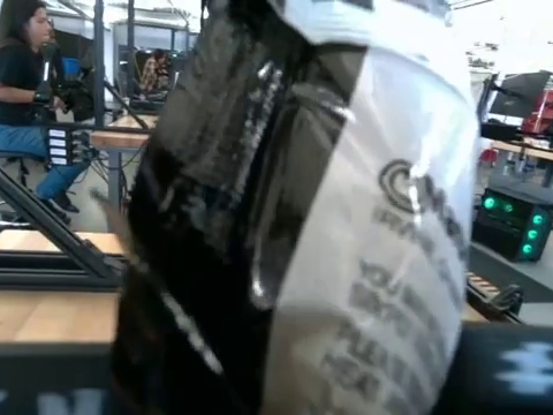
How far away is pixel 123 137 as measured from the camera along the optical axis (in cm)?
175.2

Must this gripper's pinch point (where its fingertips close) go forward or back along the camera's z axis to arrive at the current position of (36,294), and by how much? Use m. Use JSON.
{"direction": "forward", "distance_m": 0.322}

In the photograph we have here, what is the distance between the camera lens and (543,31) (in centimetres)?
403.0

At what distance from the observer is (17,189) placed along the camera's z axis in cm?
40.1

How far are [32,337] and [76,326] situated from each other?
0.043m

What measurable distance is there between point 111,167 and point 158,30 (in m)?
1.508

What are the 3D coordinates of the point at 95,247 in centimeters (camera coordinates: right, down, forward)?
(-23.1, 5.0, 45.0)

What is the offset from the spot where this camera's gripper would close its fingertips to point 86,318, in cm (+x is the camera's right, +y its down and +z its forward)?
(-21.5, 10.9, 29.2)

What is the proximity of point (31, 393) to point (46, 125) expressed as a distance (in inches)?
81.00

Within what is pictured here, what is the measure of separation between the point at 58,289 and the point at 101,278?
5.7cm

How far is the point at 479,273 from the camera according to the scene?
272.5 centimetres

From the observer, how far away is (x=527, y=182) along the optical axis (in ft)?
11.399

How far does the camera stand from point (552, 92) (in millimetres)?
3553

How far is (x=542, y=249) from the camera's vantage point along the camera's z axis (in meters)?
3.070

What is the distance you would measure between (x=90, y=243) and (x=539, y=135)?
390.5cm

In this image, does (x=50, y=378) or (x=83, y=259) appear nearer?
(x=50, y=378)

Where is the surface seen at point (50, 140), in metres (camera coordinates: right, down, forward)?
(-1.096, -0.327, 1.688)

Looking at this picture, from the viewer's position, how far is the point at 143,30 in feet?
8.898

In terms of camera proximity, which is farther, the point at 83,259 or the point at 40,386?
the point at 83,259

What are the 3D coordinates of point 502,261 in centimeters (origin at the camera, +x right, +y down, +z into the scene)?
(172.4, 40.9, 301.0)

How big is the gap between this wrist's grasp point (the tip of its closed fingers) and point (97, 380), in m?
0.078

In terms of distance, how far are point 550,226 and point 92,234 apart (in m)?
3.400

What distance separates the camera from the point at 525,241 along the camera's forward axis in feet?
9.850

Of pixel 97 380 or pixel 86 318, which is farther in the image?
pixel 86 318
